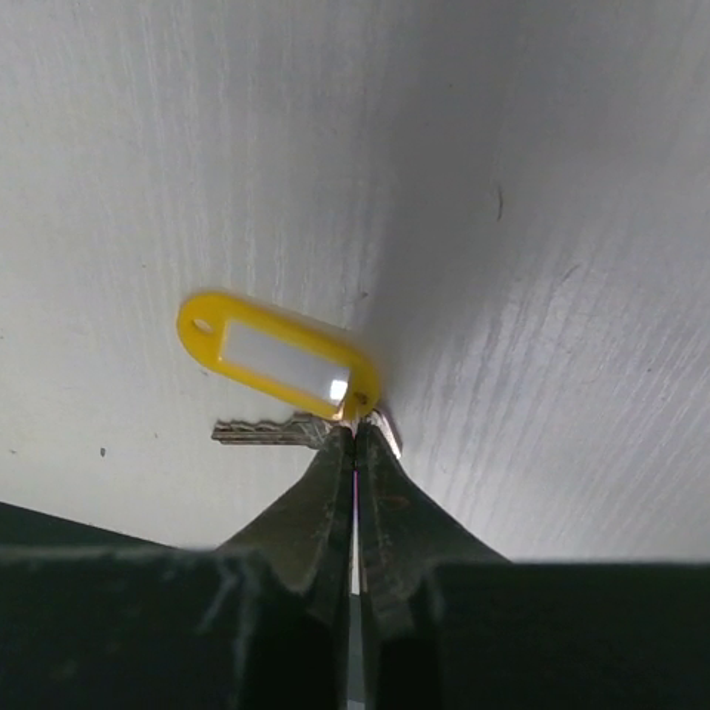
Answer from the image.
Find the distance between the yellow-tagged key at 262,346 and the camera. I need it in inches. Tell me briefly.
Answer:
The distance between the lens and the yellow-tagged key at 262,346 is 5.6in.
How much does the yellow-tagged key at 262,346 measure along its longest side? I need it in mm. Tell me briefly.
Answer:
The real-world length of the yellow-tagged key at 262,346 comes to approximately 49mm.
